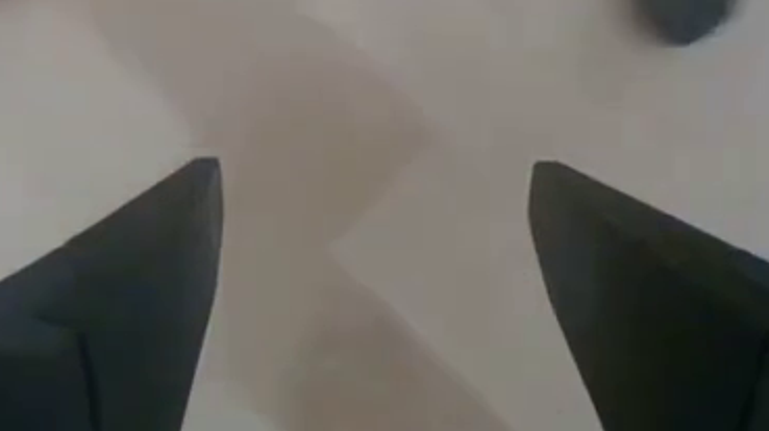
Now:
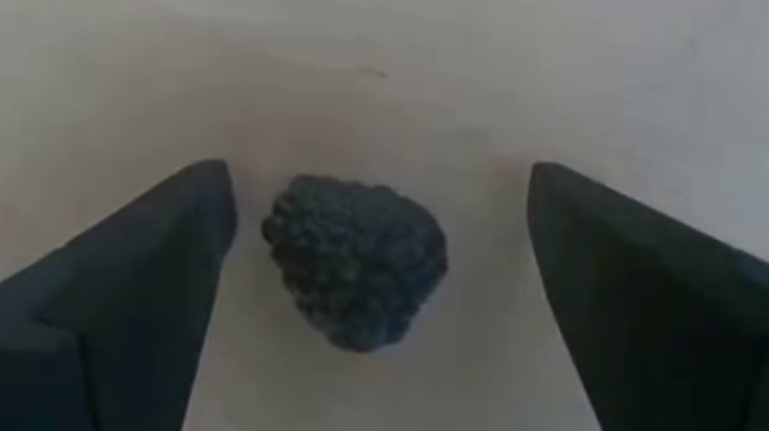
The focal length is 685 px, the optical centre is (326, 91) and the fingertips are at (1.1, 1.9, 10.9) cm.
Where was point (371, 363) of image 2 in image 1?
[670, 66]
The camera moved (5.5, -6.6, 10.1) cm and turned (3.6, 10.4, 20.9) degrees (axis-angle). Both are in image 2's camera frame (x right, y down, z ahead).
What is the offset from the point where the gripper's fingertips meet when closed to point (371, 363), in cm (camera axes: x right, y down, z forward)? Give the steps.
Same point in image 1: (670, 66)
Lens distortion: small
Without the rotation = (670, 66) rotated by (-3.6, -10.4, -20.9) degrees = (506, 18)
Shift in y = 18 - 363 = -345 px
Pixels from centre = 18 - 91 = -73 px
Depth = (focal length * move down - pixels from centre * move ahead) / shift = (685 * (-6.6) - (-73) * 10.1) / (-345) = (-4521 - (-737.3)) / (-345) = -3783.7 / (-345) = 11.0 cm
Right of the camera = (x - centre x) * depth / focal length = (371 - 326) * 11.0 / 685 = 0.7 cm
Down from the camera = (y - centre y) * depth / focal length = (363 - 91) * 11.0 / 685 = 4.4 cm
Offset = (right, down, depth) - fingertips = (0.7, 4.4, 11.0) - (1.1, 1.9, 10.9) = (-0.4, 2.5, 0.1) cm
Is that point where the fingertips would close? no
